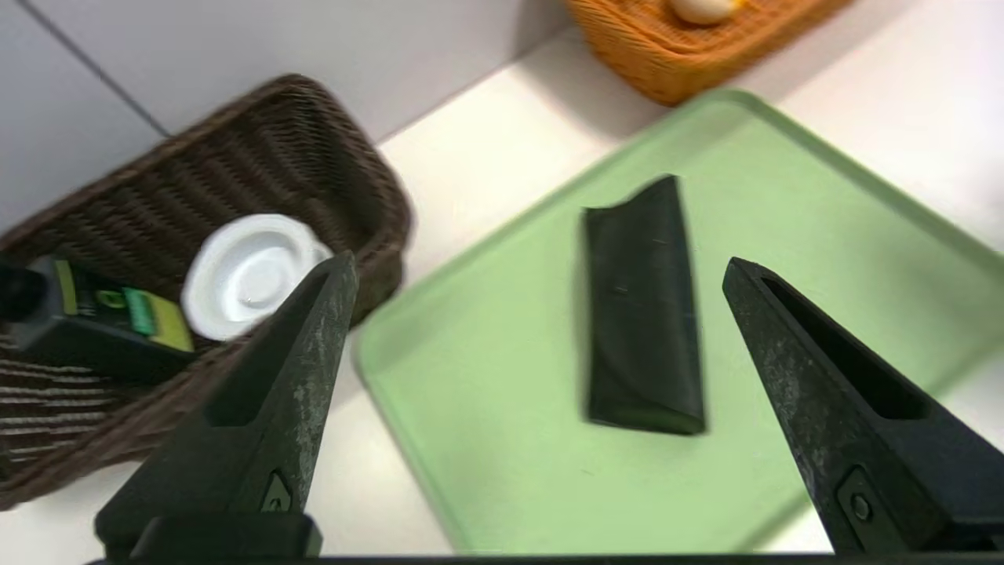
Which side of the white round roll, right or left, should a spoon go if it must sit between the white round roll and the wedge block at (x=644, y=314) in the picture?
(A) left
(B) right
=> B
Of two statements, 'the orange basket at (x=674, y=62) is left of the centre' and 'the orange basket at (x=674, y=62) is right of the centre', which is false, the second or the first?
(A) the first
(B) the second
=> A
